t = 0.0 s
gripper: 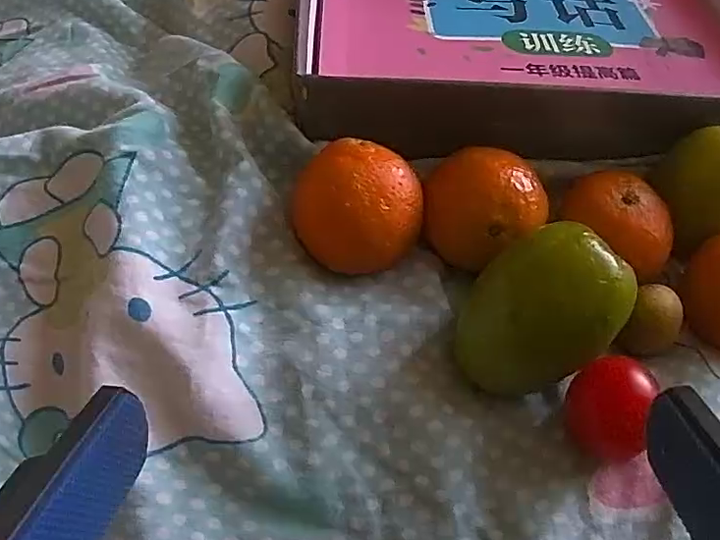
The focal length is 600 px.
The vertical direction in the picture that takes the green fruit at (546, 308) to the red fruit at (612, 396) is down.
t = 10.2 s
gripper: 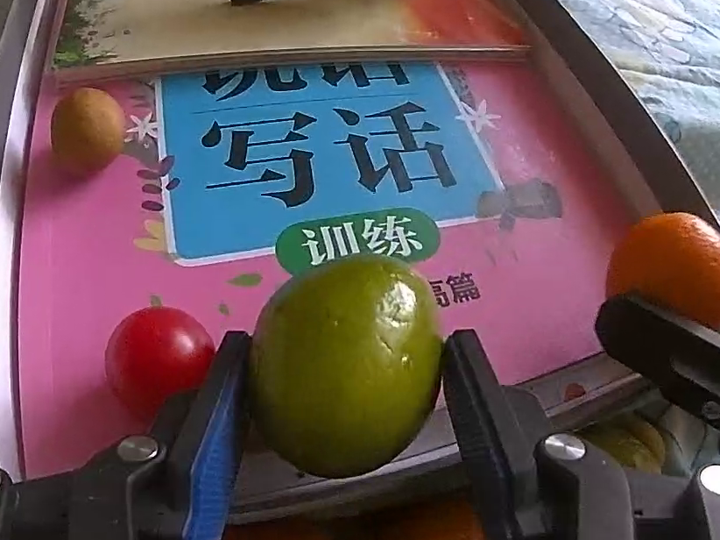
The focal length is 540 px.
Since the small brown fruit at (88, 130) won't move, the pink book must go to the left in the image to meet it.
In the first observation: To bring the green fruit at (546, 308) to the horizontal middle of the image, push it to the left.
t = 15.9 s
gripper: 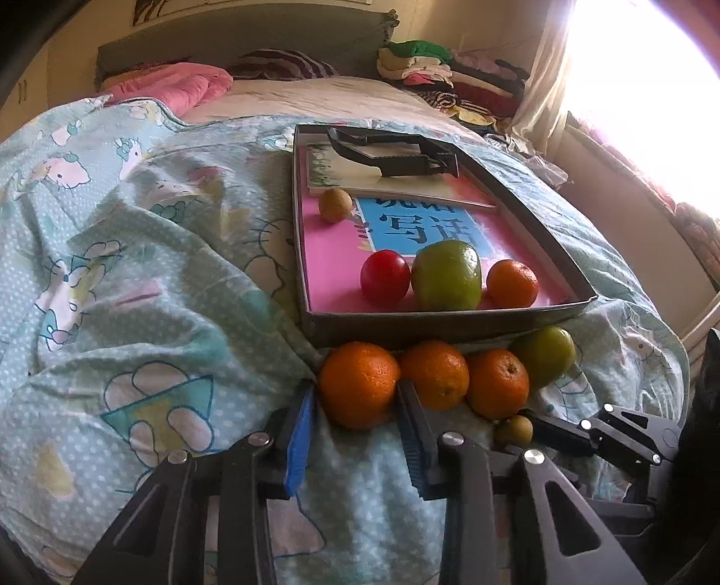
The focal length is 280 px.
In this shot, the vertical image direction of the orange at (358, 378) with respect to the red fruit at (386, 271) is down.
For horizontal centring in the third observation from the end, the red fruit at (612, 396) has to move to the left.
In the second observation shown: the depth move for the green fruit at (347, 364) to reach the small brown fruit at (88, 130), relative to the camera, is farther
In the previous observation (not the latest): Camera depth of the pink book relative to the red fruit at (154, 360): farther.
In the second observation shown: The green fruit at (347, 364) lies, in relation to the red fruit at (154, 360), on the right side of it in the image.
